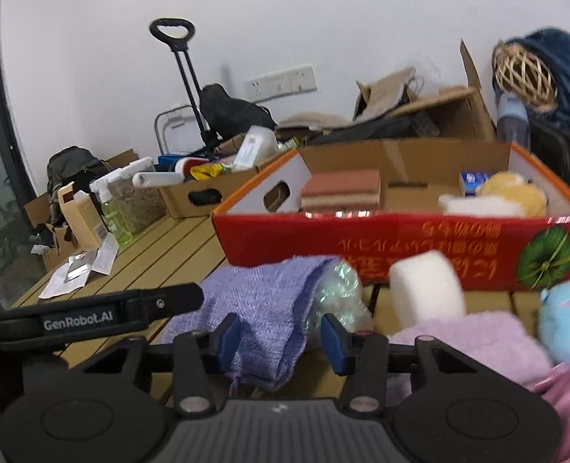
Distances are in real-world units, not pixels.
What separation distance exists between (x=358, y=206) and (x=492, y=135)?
1.101 ft

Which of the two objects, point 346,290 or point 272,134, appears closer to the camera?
point 346,290

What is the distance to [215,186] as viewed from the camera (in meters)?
0.44

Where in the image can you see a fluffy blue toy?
(568, 317)

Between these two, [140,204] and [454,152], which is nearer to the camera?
[454,152]

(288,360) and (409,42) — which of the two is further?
(409,42)

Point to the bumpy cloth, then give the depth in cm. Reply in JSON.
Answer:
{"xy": [265, 313], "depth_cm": 15.1}

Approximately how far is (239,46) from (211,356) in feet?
3.54

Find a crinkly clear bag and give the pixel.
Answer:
(337,288)

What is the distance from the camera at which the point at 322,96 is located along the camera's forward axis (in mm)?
886

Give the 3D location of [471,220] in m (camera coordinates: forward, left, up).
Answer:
(0.165, -0.125, 0.009)

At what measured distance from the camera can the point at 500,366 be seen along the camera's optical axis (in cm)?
9.7

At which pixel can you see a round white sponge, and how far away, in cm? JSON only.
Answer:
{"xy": [426, 288], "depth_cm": 14.6}

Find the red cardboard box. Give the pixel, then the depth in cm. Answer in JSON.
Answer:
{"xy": [397, 239], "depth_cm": 19.6}

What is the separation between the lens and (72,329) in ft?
0.31

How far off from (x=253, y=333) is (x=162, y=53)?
50.51 inches

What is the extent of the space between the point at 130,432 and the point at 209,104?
0.89m

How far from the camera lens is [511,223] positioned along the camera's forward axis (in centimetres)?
15.2

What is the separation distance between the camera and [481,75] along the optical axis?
0.63 meters

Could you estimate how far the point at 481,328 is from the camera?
4.62 inches

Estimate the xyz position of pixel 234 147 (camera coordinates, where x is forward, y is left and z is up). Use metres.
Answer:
(0.672, 0.122, 0.205)

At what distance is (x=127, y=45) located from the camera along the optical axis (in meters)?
1.01
